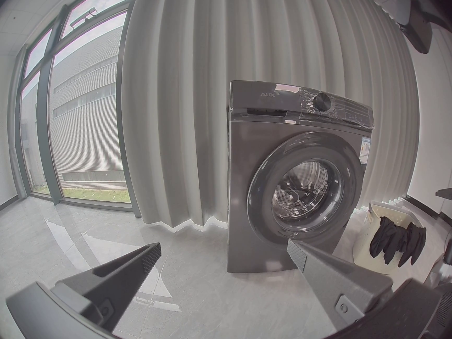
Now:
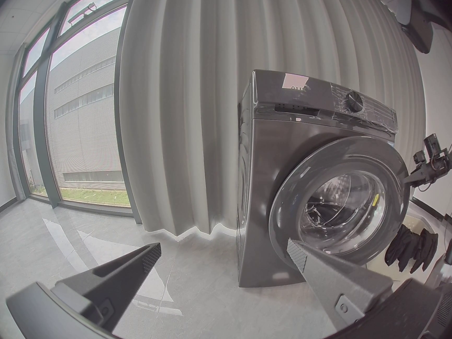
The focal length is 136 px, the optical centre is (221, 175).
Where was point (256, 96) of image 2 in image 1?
[232, 103]
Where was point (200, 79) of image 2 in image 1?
[193, 85]
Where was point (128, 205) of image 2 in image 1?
[128, 200]
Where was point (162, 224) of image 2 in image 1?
[160, 217]
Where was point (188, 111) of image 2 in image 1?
[183, 113]
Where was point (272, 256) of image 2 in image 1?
[254, 241]
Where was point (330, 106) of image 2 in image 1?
[298, 107]
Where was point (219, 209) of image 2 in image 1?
[212, 203]
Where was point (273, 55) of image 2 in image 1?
[260, 60]
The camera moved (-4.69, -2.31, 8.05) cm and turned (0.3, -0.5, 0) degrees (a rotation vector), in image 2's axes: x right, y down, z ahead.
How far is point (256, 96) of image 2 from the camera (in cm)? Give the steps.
Match in image 1: (232, 103)
Lens distortion: too large to triangulate
Estimated depth ≈ 27.8 cm
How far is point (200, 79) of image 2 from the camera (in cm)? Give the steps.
Match in image 1: (193, 85)
Lens distortion: too large to triangulate
Estimated depth ≈ 57.5 cm
